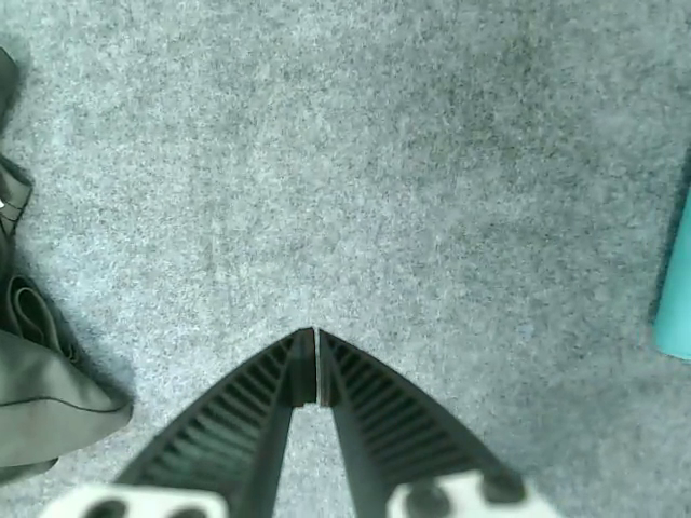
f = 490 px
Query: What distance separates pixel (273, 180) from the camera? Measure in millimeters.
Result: 228 mm
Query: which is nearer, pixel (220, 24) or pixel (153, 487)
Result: pixel (153, 487)
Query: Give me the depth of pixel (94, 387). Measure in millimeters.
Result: 231 mm
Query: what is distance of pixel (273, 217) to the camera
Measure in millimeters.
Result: 233 mm
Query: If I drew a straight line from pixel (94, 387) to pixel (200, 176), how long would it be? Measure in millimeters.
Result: 112 mm
